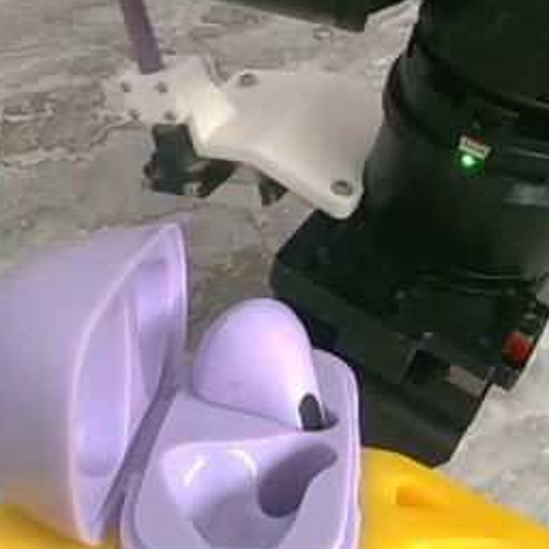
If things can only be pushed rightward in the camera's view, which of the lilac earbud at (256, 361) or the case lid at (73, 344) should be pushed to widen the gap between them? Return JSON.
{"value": "the lilac earbud"}

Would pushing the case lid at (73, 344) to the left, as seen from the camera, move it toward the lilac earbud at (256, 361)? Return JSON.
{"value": "no"}

